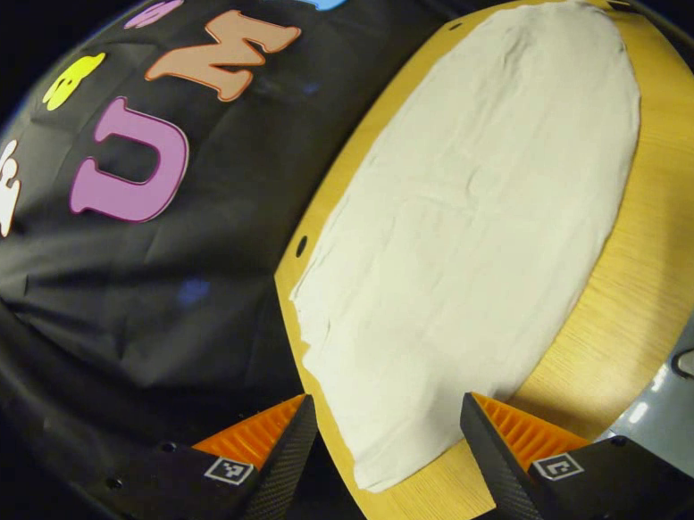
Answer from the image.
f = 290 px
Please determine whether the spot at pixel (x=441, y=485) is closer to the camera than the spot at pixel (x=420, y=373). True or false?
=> true
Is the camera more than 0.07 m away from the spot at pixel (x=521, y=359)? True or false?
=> true
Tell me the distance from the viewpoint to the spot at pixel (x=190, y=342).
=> 0.657 m
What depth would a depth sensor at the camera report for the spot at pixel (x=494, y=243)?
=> 0.190 m
